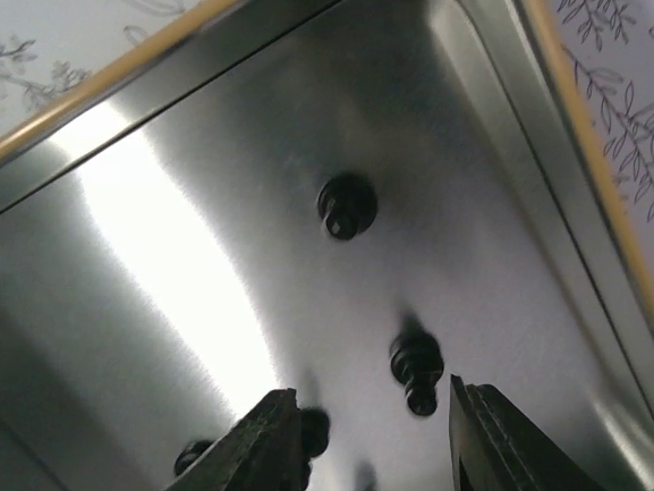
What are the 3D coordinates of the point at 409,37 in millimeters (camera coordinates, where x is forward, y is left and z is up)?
(118, -21, 51)

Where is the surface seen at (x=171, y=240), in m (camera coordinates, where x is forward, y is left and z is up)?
(0.141, 0.043, 0.001)

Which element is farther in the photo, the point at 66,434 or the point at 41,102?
the point at 66,434

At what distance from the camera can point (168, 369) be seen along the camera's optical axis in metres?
0.154

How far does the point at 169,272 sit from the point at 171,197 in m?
0.022

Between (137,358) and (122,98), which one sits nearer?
(122,98)

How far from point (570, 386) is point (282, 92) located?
120mm

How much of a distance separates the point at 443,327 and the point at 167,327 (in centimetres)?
8.2

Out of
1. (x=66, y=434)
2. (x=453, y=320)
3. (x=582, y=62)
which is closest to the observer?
(x=582, y=62)

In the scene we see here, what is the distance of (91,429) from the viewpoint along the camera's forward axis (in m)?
0.163

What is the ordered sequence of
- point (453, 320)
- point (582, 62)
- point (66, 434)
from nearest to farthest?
point (582, 62) → point (453, 320) → point (66, 434)

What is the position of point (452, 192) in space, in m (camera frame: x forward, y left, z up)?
(0.129, -0.034, 0.014)

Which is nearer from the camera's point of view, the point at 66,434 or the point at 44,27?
the point at 44,27

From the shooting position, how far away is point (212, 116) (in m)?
0.129

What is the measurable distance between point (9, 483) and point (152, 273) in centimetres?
9.5

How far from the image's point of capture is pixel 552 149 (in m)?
0.125

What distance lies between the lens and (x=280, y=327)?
0.479 feet

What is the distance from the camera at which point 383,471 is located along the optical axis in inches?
6.26

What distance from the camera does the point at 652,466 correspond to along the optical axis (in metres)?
0.149

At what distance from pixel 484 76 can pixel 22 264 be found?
0.452ft

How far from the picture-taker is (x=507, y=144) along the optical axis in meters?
0.124

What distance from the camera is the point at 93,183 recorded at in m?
0.137

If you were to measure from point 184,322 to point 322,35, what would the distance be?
89mm
